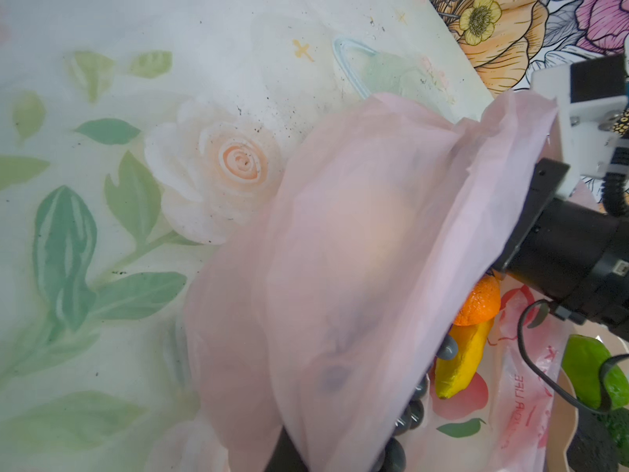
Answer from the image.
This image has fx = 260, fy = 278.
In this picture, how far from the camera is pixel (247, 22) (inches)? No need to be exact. Estimated at 9in.
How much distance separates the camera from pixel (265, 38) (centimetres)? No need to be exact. It's 23cm away.
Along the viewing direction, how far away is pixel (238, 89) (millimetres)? 201mm, roughly.
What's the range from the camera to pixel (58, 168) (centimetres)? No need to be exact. Its depth is about 14cm.
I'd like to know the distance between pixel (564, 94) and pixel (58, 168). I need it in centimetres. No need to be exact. It's about 30cm.
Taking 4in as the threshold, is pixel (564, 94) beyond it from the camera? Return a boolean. True
